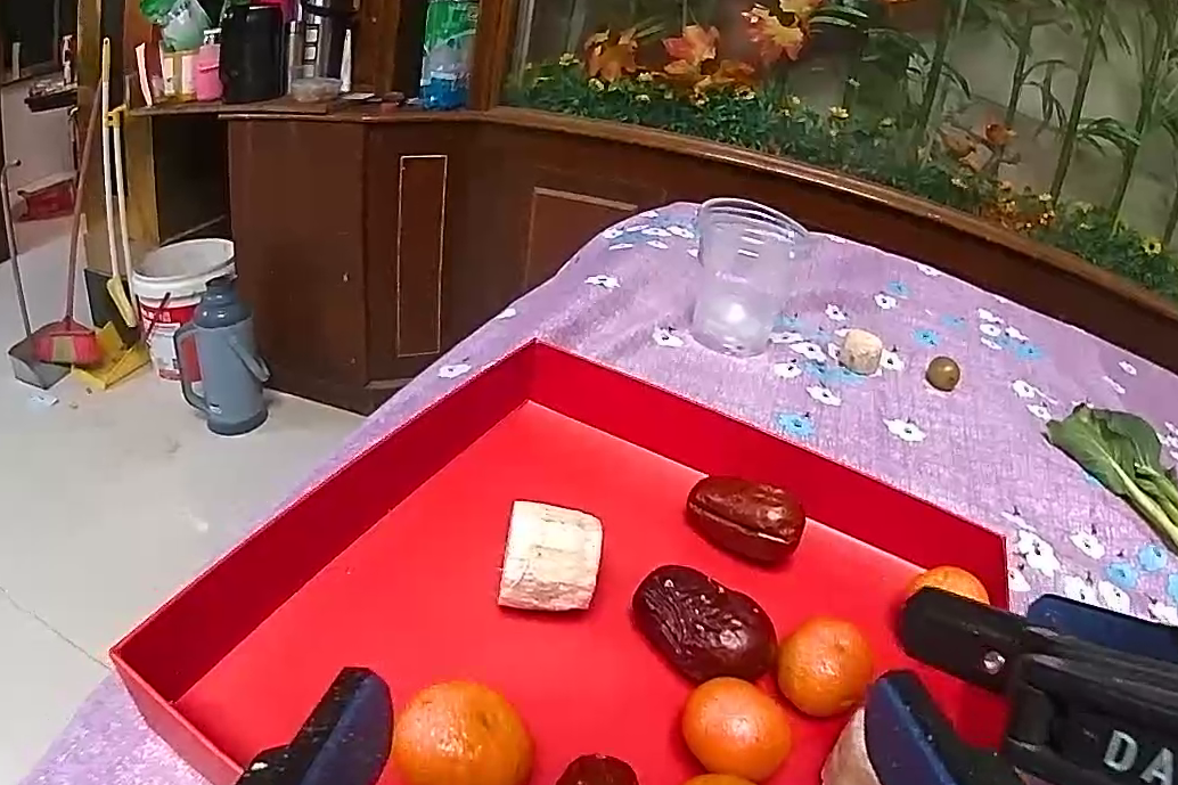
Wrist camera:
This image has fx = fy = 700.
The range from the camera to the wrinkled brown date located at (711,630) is 8 inches.
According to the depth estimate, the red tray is 9 inches from the camera.
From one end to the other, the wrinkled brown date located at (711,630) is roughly 2 inches.
